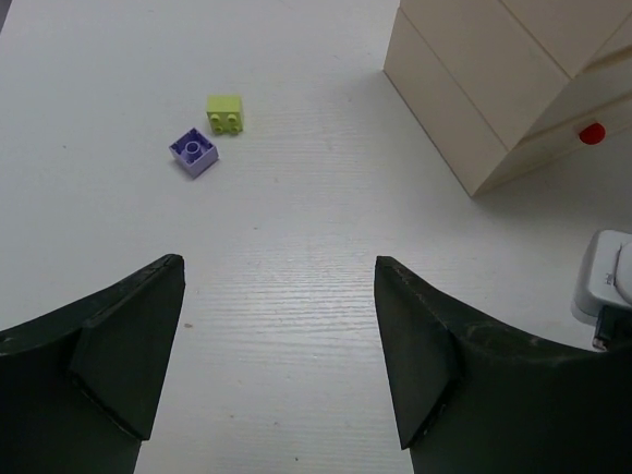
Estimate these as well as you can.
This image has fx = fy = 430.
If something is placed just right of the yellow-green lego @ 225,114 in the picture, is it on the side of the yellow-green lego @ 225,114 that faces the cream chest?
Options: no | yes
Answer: yes
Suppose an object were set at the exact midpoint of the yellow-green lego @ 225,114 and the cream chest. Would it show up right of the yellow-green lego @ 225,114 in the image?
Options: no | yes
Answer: yes
